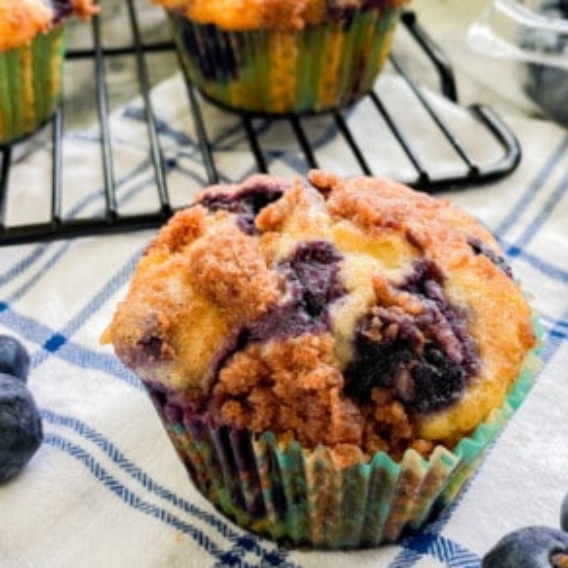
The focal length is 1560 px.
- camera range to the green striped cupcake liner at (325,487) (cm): 25.1
